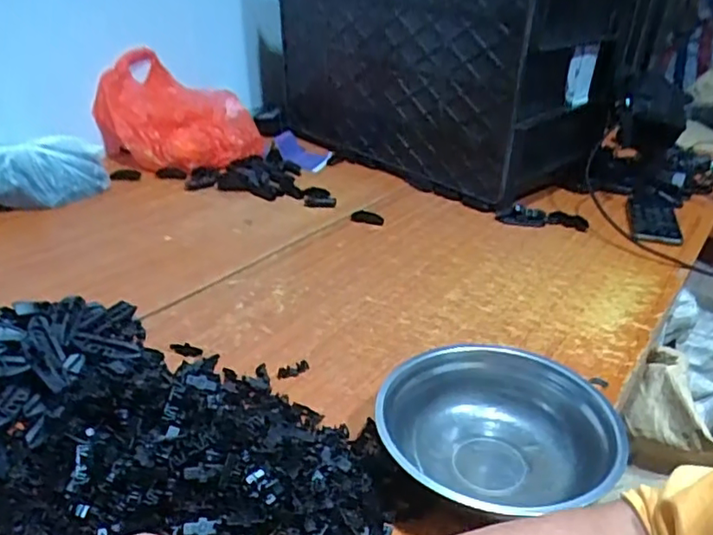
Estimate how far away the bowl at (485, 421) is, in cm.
51.8
